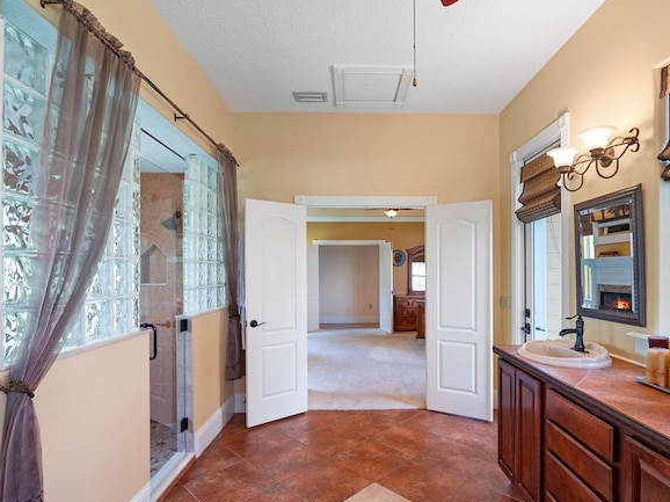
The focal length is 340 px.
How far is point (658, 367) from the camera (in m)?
1.505
